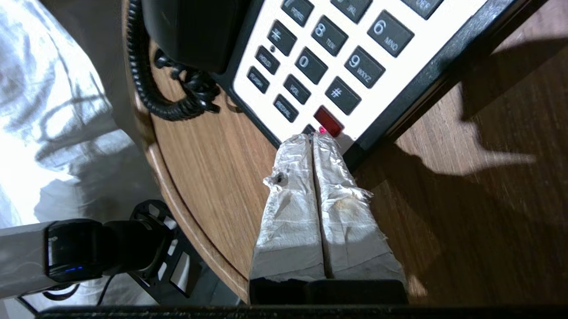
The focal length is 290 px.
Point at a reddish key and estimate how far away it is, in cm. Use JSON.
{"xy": [329, 121], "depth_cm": 12.9}
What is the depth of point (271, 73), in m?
0.140
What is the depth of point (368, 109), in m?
0.116
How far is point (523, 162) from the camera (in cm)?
12.2
